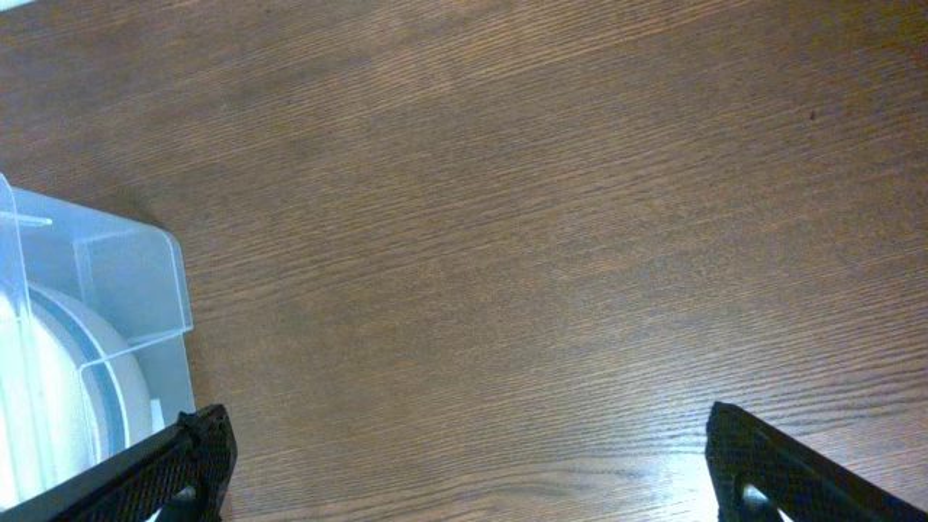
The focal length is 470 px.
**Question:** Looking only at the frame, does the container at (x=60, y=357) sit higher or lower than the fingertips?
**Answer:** higher

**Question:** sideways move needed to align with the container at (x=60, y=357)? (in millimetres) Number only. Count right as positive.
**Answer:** -215

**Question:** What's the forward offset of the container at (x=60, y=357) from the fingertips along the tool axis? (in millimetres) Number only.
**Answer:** 132

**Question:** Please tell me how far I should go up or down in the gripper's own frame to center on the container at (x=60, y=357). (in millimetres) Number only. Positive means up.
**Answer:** -80

